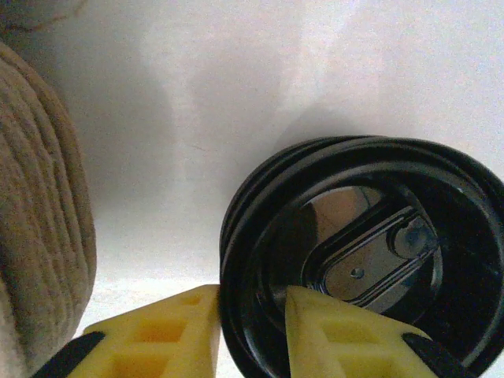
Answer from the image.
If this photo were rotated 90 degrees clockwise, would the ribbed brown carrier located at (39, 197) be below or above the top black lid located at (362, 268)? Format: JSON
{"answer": "above"}
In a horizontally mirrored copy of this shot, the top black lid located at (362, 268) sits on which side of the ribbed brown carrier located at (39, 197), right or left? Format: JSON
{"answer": "left"}
